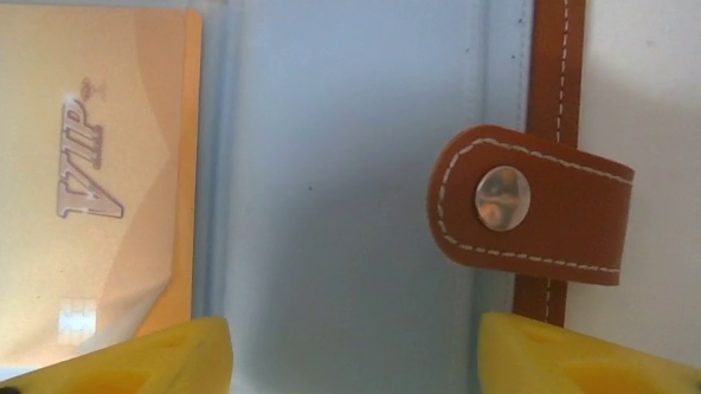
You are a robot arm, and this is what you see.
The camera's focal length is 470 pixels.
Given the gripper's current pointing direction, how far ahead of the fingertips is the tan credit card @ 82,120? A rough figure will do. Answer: Still 4 cm.
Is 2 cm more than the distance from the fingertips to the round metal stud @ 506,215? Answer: Nope
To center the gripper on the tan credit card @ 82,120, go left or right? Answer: From what I can see, left.
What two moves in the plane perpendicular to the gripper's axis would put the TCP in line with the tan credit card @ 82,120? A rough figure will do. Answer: It's 6 cm to the left and 3 cm up.
